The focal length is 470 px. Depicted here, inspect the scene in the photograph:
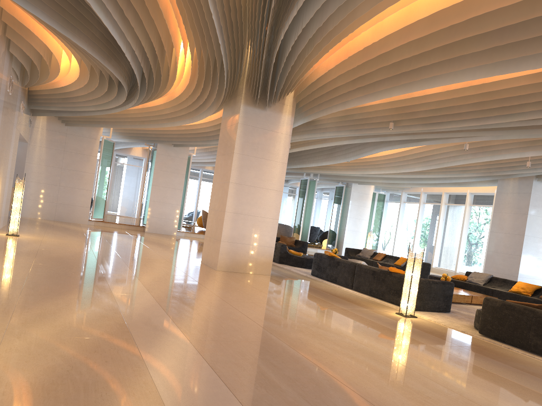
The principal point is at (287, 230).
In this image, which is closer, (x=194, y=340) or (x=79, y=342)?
(x=79, y=342)

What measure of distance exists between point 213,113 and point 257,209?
2.97 meters

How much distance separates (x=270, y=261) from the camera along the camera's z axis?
10.4 metres

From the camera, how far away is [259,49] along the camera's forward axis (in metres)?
7.57

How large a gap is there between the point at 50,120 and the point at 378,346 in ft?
52.7

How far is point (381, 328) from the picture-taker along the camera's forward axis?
6.33m

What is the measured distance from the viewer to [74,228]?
15.3 meters

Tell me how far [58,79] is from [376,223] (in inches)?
630

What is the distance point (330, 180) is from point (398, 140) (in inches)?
443

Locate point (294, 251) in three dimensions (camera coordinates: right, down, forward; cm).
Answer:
(19, 63, 1351)

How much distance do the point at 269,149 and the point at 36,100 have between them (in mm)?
8399

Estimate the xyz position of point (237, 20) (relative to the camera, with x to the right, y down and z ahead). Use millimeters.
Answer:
(-719, -3053, 6842)

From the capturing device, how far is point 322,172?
19.9m

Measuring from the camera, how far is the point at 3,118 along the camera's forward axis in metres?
9.72

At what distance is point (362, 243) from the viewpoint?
22949 millimetres

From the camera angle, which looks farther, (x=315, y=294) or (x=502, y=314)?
(x=315, y=294)

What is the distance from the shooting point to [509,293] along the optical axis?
11384mm

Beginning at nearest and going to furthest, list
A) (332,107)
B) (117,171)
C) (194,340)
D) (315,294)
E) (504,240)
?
1. (194,340)
2. (315,294)
3. (332,107)
4. (504,240)
5. (117,171)

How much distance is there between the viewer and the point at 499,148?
11.1m

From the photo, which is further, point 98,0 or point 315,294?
point 315,294

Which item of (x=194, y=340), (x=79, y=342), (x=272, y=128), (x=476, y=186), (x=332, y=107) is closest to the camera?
(x=79, y=342)

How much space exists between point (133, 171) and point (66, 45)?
1698 centimetres

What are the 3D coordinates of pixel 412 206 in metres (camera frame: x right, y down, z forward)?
(5.98, -1.13, 22.39)
